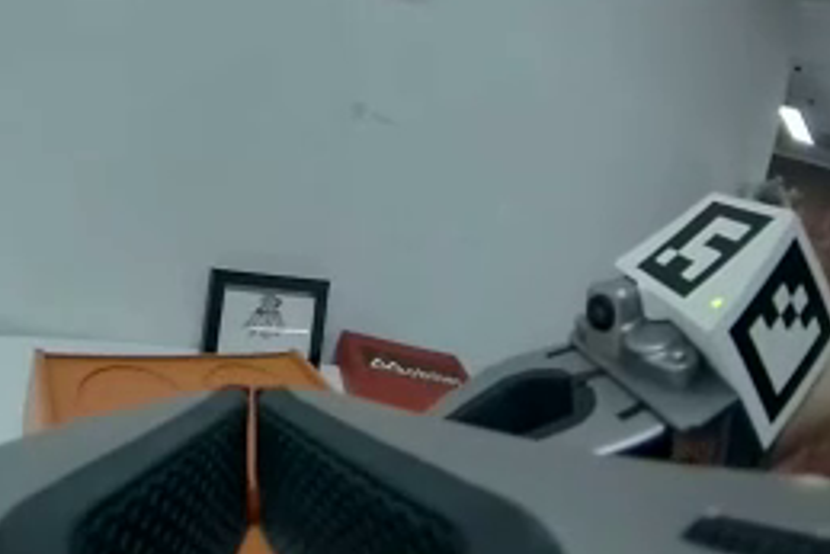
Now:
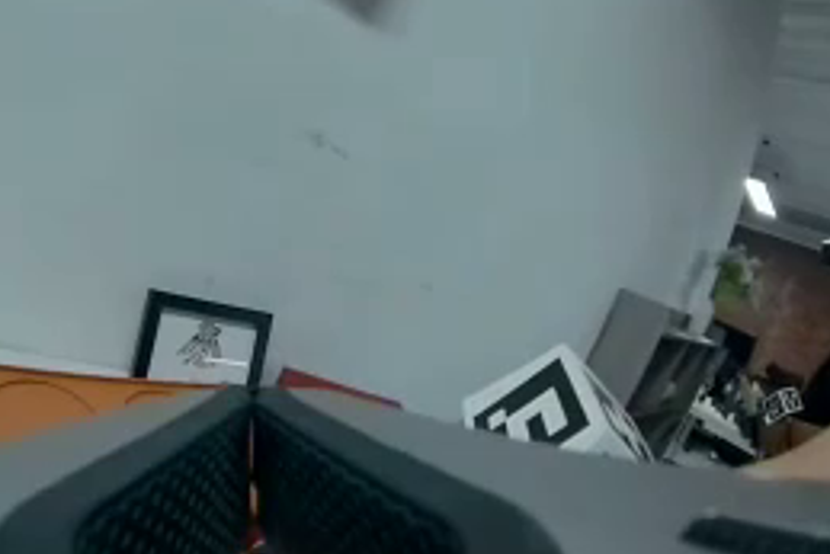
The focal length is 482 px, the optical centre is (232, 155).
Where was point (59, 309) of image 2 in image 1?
[128, 295]
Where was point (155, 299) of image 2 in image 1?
[217, 277]
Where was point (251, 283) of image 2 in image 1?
[306, 252]
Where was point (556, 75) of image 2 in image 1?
[582, 23]
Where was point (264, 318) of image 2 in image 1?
[321, 286]
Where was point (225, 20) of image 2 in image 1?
[260, 4]
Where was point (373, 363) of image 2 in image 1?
[425, 319]
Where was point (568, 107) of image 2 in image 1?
[597, 54]
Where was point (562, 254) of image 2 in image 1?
[600, 199]
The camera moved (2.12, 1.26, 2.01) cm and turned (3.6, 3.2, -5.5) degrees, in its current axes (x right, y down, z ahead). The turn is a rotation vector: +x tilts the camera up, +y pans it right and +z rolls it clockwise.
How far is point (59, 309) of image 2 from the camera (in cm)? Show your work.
In image 1: (128, 295)
Lens distortion: too large to triangulate
Depth by eye ≈ 46.8 cm
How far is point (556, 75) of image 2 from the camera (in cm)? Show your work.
In image 1: (582, 23)
Lens distortion: too large to triangulate
Depth by eye ≈ 67.9 cm
